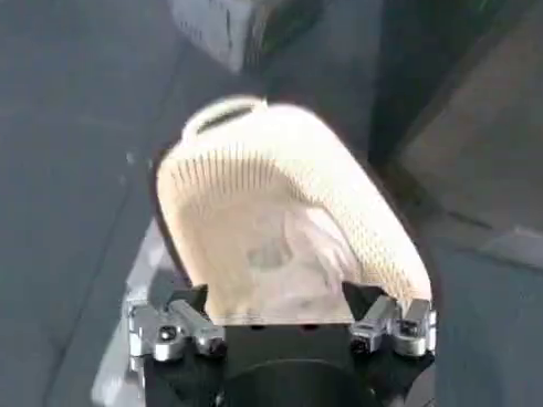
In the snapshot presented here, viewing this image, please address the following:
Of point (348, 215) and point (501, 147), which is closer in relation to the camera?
point (501, 147)

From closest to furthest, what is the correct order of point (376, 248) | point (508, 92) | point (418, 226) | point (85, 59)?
point (508, 92)
point (376, 248)
point (418, 226)
point (85, 59)

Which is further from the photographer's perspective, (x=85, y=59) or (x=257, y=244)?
(x=85, y=59)

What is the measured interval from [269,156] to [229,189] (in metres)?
0.094

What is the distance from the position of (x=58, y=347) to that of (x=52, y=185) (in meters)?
0.300

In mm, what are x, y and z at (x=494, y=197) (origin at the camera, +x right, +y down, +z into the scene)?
(312, -8, 515)

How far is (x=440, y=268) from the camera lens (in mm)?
636

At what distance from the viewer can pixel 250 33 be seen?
0.703 m

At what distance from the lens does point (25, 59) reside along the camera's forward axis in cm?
81.3

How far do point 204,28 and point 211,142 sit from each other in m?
0.393

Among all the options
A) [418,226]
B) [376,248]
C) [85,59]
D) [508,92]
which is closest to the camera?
[508,92]

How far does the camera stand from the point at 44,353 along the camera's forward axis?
562 millimetres

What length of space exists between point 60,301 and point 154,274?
0.517 ft

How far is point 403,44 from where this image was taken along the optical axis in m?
0.946

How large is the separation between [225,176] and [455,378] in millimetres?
481

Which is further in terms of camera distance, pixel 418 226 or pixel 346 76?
pixel 346 76

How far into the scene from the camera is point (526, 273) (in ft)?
2.114

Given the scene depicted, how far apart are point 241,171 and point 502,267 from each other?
19.17 inches

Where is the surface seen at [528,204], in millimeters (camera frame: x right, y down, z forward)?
(351, 1, 505)

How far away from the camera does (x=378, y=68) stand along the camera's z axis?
0.902 metres

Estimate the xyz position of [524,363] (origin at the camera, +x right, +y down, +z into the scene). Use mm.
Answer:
(401, 253, 579)

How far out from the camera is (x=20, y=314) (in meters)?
0.582

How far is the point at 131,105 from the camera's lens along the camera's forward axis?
2.553 ft
